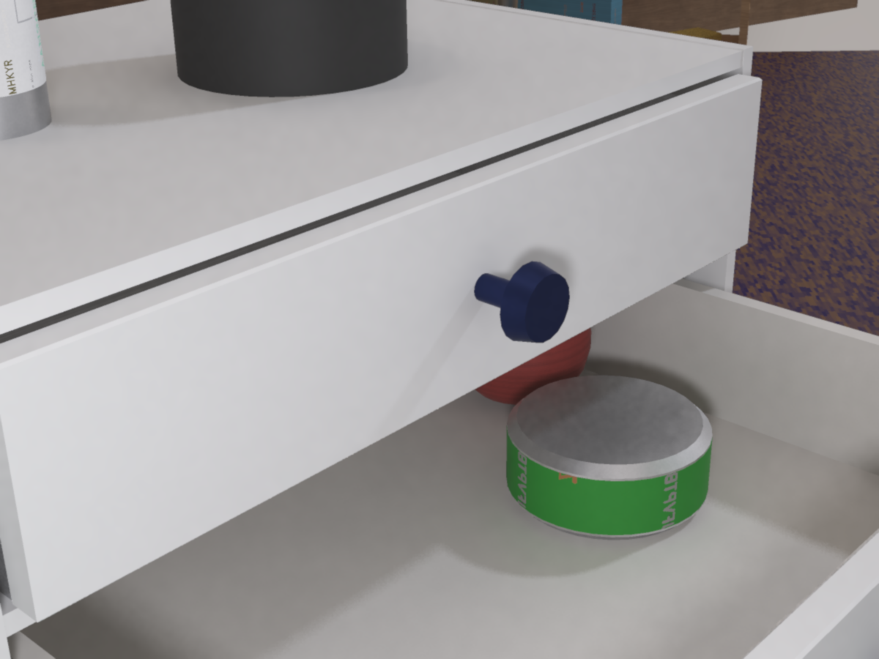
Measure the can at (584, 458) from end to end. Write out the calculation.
Actual size ≈ 8.2 cm
Endpoints: (506, 458), (710, 458)
Size in pixels = 710 − 506 = 204 px
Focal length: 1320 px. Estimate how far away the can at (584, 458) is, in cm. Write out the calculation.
Distance = focal length × actual size / size in pixels = 1320 × 8.2 / 204 = 53.1 cm
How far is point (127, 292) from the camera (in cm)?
54.5
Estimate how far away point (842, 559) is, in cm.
51.4
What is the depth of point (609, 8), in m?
2.05
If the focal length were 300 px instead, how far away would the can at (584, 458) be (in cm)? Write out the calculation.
Distance = focal length × actual size / size in pixels = 300 × 8.2 / 204 = 12.1 cm
